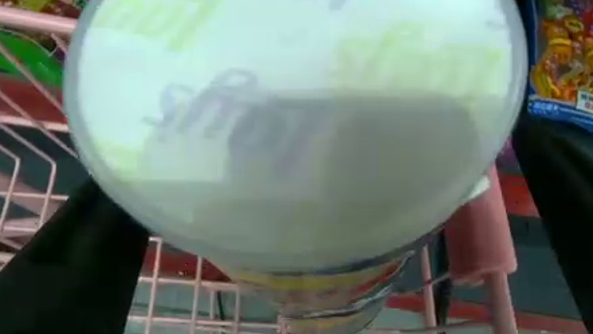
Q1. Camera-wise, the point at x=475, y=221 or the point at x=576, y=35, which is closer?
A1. The point at x=475, y=221, I think.

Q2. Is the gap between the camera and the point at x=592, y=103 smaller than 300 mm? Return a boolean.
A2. False

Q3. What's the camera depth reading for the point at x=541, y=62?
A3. About 422 mm.

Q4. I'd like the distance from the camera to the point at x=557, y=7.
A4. About 451 mm from the camera.

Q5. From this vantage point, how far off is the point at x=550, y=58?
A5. That's 425 mm.

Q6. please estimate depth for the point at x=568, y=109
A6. I'd estimate 404 mm.

